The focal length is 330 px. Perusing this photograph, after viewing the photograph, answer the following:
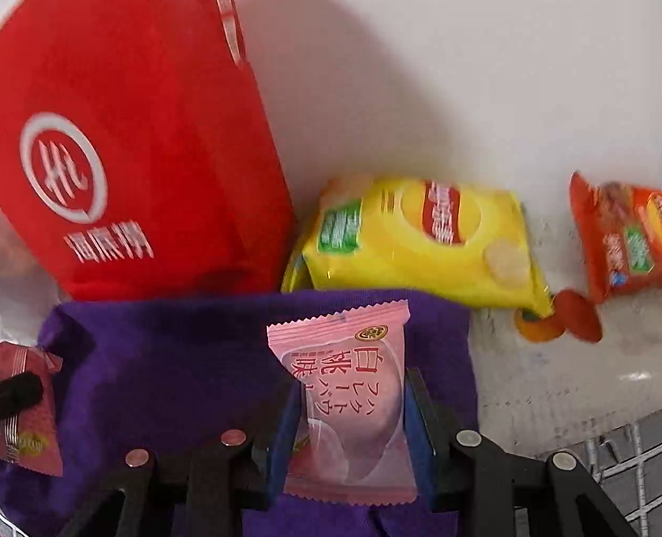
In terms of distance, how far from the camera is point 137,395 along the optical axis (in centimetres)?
20.2

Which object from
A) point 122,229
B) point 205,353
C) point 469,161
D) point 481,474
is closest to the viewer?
point 481,474

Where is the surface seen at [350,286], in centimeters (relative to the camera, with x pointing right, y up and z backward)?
(1.3, -1.2, -20.9)

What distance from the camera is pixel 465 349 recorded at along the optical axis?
0.547 feet

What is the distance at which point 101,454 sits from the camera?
169 mm

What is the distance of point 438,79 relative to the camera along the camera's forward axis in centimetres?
21.7

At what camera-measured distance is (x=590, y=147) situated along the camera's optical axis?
23.0 cm

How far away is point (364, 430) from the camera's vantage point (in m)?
0.098

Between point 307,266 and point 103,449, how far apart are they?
211 mm

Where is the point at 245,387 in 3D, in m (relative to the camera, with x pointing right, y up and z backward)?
(-0.055, -0.075, -0.193)

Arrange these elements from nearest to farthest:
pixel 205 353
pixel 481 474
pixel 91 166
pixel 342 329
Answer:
pixel 481 474, pixel 342 329, pixel 91 166, pixel 205 353

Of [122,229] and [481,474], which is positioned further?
[122,229]

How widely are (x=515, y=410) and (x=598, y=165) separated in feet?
0.880

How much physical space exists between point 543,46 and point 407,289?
236 mm

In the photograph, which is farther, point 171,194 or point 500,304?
point 500,304

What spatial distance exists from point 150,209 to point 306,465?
15.7 centimetres

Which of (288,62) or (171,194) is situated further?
(288,62)

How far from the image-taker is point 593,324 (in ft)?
0.628

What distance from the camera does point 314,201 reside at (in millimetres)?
301

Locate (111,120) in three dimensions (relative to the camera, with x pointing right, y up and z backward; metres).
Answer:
(-0.109, 0.075, -0.123)

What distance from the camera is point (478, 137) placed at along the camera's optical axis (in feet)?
0.808

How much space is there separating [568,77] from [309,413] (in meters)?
0.318

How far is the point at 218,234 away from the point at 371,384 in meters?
0.122
